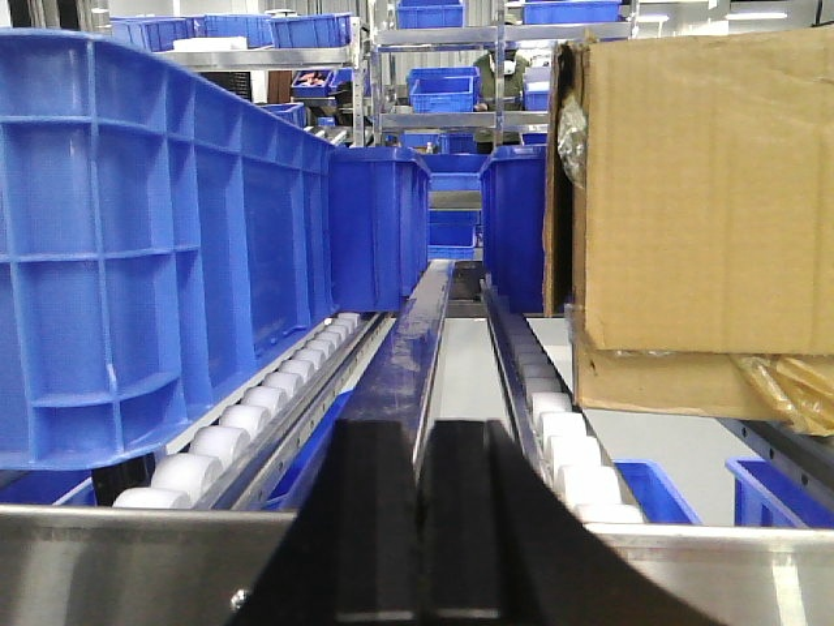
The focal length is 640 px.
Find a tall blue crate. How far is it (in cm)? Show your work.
Position in the image: (157, 235)
Endpoints: (167, 61), (167, 442)
Apparent span = 442 − 61 = 381 px
Physical span ≈ 15.9 cm
Distance from the camera = focal length × physical span / apparent span = 640 × 15.9 / 381 = 26.7 cm
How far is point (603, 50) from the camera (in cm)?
32.0
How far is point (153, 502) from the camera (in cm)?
24.6
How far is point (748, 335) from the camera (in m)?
0.315
